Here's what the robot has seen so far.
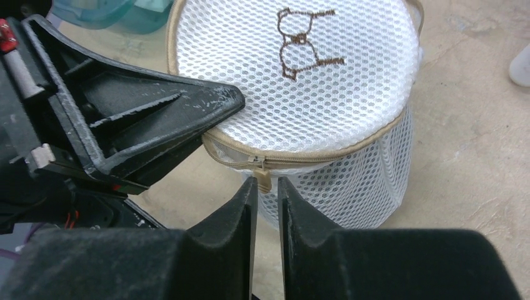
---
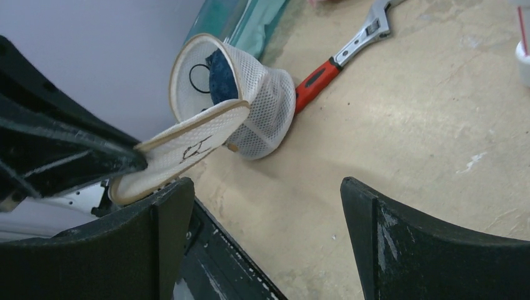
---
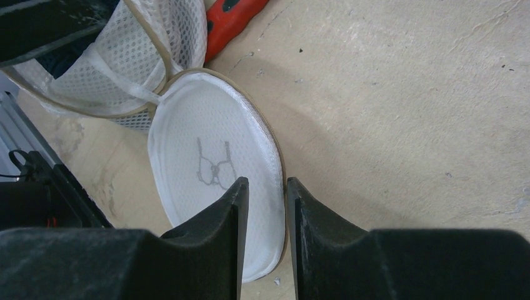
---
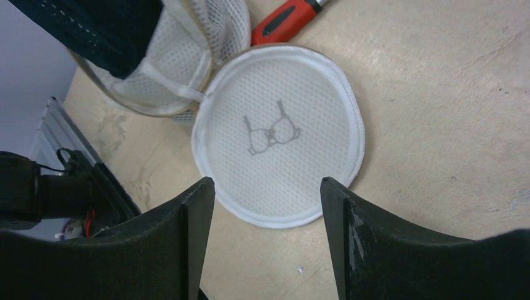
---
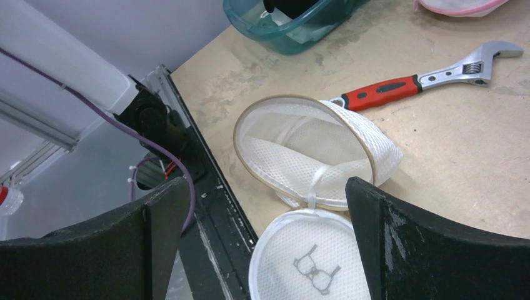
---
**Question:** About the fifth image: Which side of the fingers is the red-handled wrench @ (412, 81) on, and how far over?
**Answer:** Right 20.3 centimetres

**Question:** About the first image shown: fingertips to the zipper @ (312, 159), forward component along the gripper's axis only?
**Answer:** 1.1 centimetres

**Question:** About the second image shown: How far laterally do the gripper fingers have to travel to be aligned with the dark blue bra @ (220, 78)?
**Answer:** Left 7.2 centimetres

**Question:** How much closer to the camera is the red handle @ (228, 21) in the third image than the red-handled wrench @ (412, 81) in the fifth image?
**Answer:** 15.4 centimetres

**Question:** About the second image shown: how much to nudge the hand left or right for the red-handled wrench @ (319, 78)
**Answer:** Right 7.5 centimetres

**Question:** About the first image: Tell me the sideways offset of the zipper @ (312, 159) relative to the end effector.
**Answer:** Right 2.5 centimetres

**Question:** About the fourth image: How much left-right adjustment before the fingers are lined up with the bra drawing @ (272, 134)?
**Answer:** Right 0.4 centimetres

